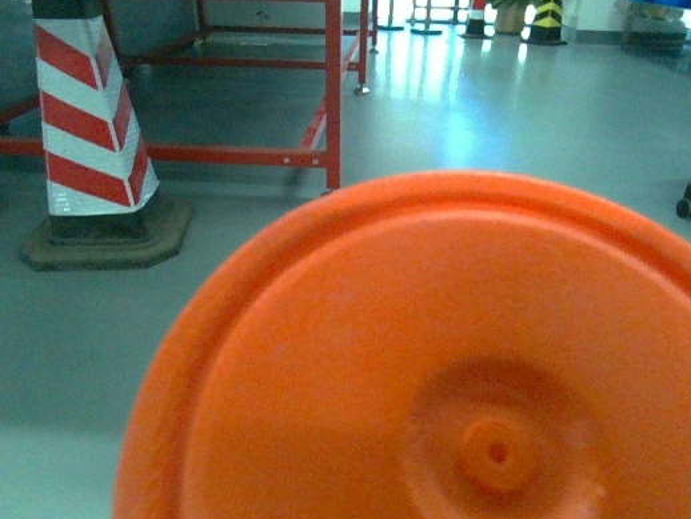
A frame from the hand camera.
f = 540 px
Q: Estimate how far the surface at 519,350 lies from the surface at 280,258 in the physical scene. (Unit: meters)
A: Around 0.037m, point to point.
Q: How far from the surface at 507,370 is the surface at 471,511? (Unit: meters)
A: Around 0.020m, point to point.
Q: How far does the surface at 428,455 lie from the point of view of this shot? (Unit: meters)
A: It's about 0.073m away.
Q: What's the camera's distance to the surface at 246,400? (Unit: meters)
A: I'd say 0.076m.
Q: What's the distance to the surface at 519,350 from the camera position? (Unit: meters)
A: It's 0.076m away.
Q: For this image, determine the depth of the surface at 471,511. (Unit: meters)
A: Somewhere near 0.071m.
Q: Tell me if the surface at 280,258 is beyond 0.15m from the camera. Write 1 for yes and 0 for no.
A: 0
